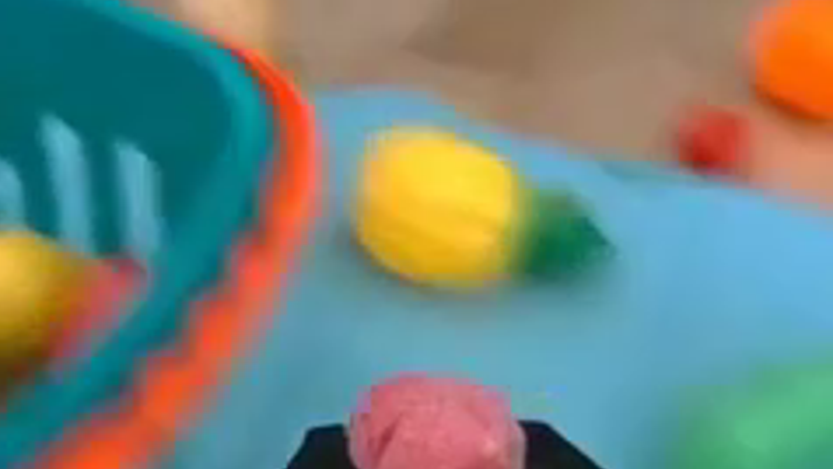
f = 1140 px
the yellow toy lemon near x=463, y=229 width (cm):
4.3
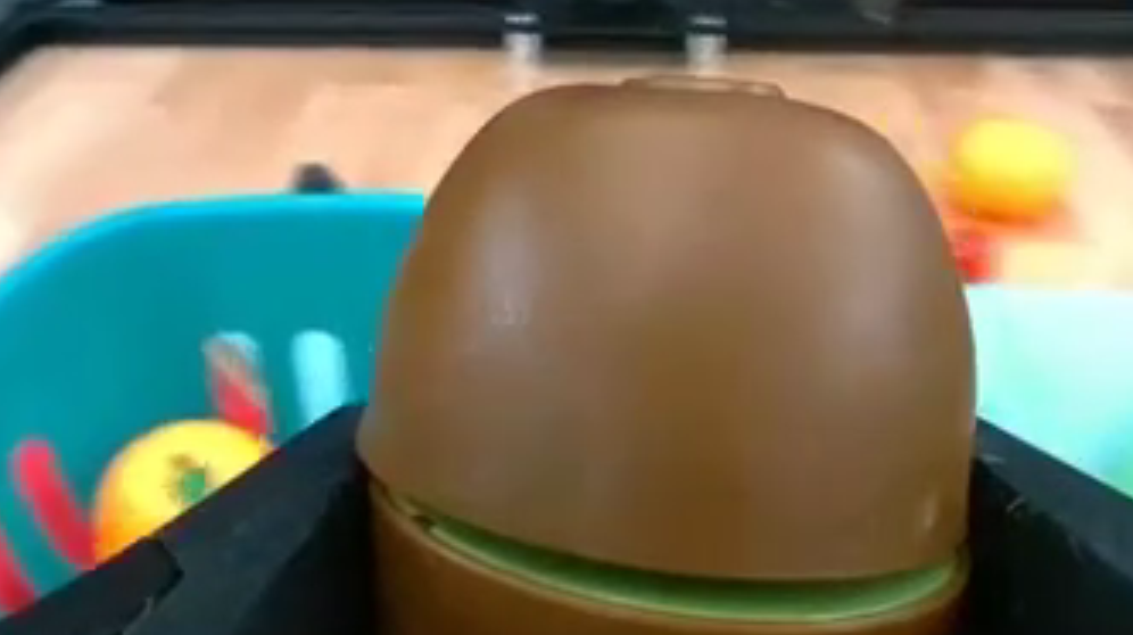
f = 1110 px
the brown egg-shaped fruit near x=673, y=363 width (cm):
4.5
